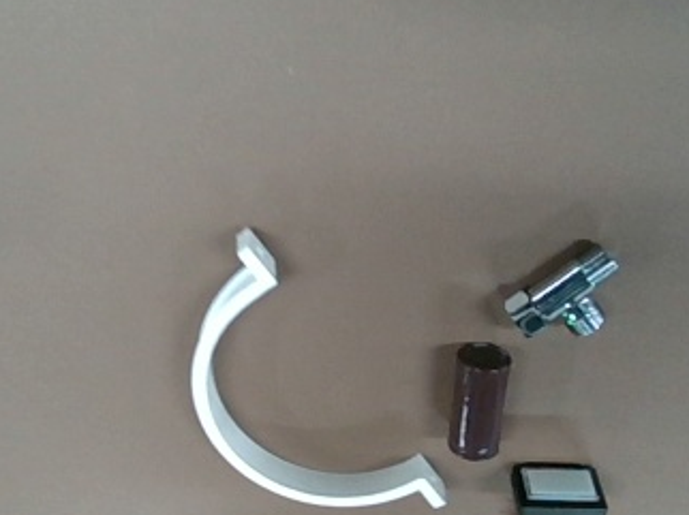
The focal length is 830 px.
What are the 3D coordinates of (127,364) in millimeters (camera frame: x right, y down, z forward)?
(-126, 62, 470)

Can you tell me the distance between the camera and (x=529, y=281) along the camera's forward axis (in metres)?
0.45

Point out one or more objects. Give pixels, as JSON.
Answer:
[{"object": "white half-ring", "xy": [259, 458]}]

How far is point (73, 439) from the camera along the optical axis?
1.611ft

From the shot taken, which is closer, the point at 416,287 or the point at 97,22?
the point at 97,22

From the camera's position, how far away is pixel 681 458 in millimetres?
497

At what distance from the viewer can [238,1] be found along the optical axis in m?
0.40

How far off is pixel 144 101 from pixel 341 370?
0.595 feet

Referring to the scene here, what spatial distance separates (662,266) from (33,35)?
0.34 metres

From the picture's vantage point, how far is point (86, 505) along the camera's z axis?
20.14 inches

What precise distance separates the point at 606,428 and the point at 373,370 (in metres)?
0.14

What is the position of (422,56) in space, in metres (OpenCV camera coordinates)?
(0.036, -0.093, 0.406)

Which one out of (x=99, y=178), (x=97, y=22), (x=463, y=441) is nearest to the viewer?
(x=97, y=22)

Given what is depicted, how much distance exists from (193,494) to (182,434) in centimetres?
4.6

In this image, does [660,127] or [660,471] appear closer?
[660,127]

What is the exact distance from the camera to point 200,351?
17.61 inches

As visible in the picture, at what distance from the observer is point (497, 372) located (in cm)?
44.2

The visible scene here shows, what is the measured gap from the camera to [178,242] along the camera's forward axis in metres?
0.44
